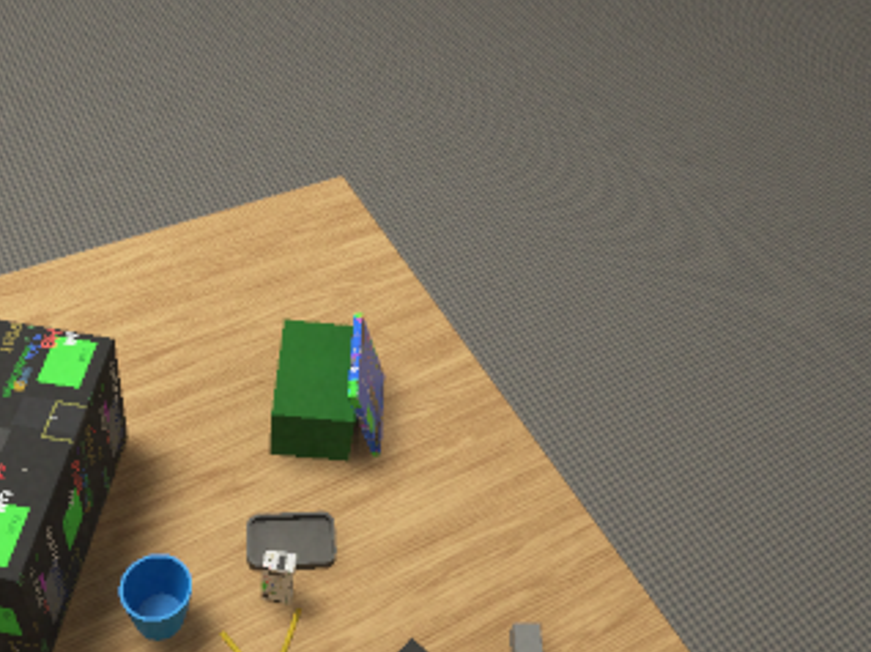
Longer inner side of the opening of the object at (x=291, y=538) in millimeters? approx. 71 millimeters
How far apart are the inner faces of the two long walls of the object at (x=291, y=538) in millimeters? approx. 43 millimeters
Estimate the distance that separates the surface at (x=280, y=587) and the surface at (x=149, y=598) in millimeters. approx. 111 millimeters
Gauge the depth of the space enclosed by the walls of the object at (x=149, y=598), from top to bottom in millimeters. approx. 52 millimeters
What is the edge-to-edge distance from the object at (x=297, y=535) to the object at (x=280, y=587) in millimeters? approx. 10 millimeters
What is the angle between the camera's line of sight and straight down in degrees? approx. 40 deg
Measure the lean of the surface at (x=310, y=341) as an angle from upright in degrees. approx. 90 deg
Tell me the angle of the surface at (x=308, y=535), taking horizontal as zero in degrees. approx. 1 deg
